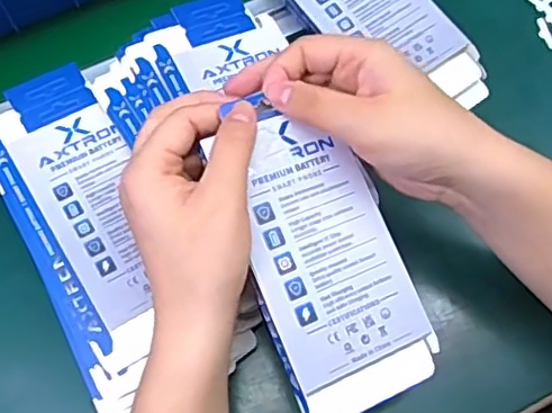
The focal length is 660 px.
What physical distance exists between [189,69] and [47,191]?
0.116m

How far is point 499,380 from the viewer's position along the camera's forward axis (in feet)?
1.331

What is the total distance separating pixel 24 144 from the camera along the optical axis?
40.1cm

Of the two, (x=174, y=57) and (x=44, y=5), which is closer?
(x=174, y=57)

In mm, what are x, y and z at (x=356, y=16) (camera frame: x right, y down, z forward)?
(56, -132, 455)

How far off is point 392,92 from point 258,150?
0.074 m

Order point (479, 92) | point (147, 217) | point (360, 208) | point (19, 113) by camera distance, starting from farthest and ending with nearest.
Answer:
point (479, 92) > point (19, 113) > point (360, 208) > point (147, 217)

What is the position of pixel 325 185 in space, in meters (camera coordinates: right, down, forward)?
(0.026, -0.011, 0.347)

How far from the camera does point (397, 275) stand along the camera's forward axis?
1.134 ft

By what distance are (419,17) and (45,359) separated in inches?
13.16

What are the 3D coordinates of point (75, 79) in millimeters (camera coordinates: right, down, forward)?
(-129, -82, 425)

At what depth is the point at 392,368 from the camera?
34.8 cm

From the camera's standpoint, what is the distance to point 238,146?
318 millimetres

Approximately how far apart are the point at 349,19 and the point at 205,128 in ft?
0.555

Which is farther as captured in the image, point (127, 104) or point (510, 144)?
point (127, 104)

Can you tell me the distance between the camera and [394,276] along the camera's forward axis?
345 mm

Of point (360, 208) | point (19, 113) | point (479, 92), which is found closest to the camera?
point (360, 208)

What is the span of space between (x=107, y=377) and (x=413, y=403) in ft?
0.599

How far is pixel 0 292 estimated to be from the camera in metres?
0.424

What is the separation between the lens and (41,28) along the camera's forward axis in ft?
1.732

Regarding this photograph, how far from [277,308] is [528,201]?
13.9 centimetres

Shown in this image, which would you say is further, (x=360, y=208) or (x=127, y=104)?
(x=127, y=104)

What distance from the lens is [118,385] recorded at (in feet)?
1.186
